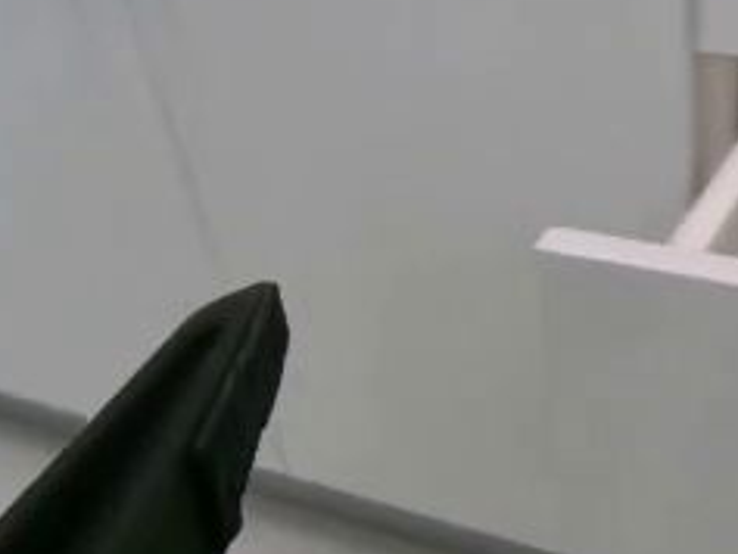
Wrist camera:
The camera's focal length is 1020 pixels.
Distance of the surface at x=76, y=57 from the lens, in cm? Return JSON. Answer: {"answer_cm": 77.5}
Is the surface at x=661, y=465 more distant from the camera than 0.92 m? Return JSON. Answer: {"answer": false}
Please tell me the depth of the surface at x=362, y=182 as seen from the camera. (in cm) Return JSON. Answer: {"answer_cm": 68.4}
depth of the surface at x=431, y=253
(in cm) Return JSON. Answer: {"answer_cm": 68.2}
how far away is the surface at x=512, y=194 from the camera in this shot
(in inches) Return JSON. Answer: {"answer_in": 24.4}
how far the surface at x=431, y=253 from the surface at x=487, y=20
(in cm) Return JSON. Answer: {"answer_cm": 16.8}
